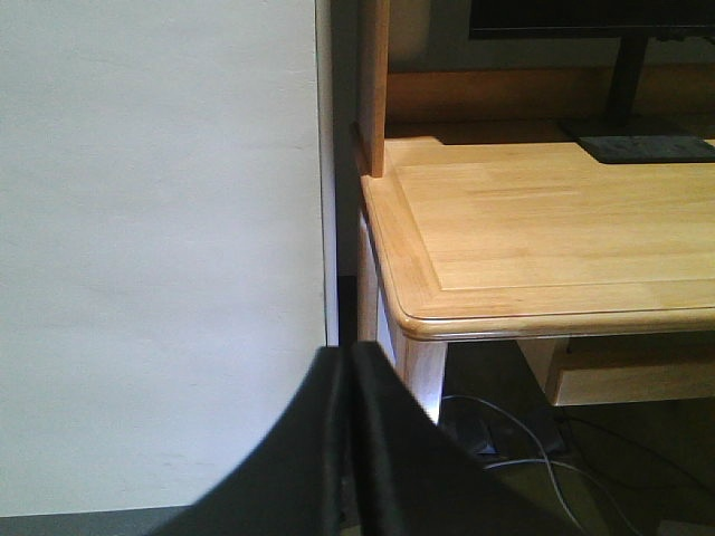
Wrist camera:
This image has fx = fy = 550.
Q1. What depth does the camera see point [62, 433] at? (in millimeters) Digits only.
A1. 879

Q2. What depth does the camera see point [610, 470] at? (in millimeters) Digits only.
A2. 1207

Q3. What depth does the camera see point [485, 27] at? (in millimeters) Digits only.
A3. 686

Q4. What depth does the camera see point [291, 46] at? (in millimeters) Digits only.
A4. 610

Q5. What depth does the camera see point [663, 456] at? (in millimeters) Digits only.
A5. 1241

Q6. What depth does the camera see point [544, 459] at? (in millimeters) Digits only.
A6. 1228

